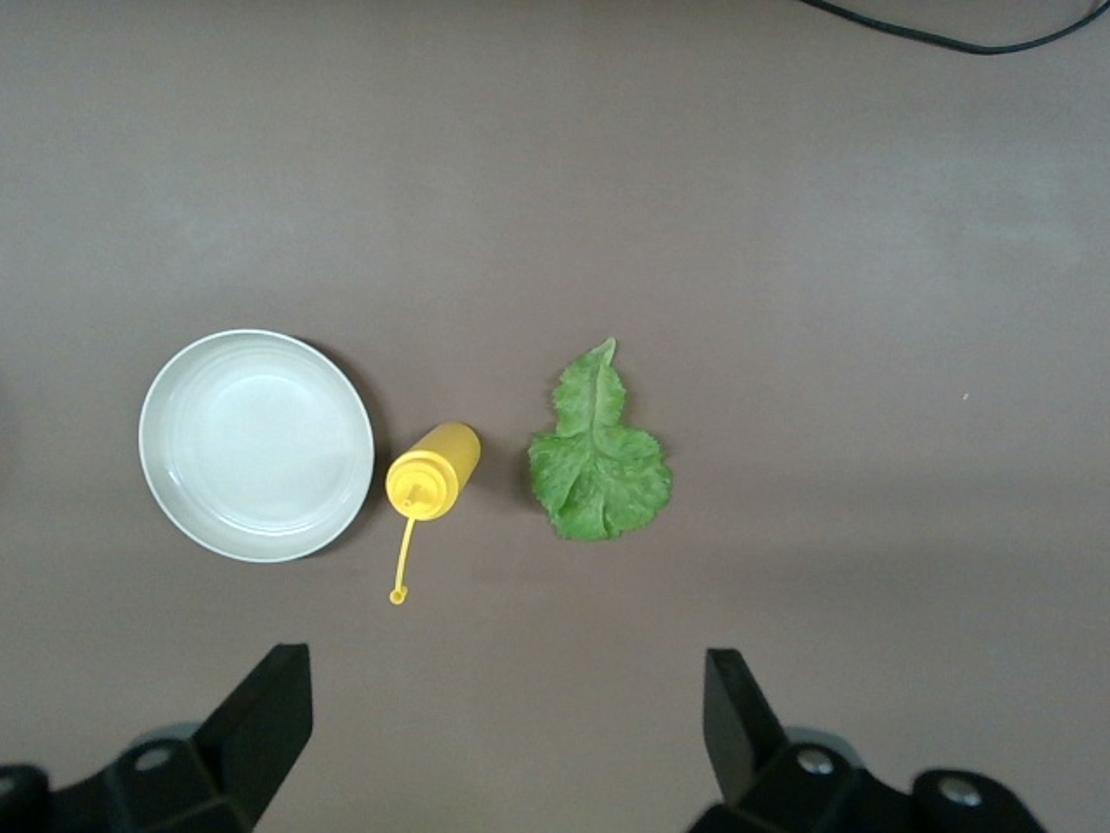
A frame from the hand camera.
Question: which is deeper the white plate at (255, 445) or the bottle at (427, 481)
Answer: The white plate, by depth.

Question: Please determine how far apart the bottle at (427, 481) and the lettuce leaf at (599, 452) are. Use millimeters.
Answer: Looks like 176 mm.

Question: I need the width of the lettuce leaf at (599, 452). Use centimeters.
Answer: I'd estimate 10 cm.

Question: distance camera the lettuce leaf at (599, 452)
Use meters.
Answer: I'd say 0.56 m.

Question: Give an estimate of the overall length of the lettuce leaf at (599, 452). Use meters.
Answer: 0.14 m, roughly.

